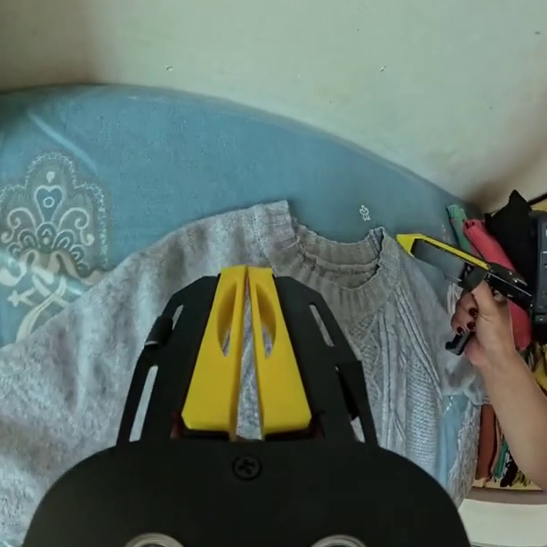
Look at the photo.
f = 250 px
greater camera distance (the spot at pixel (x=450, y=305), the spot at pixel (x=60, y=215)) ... The spot at pixel (x=450, y=305).
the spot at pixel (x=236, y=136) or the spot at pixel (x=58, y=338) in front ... The spot at pixel (x=58, y=338).
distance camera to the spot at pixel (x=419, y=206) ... 47.0 centimetres.
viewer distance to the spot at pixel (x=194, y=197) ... 21.2 centimetres.
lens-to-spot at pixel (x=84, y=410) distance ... 12.3 centimetres.
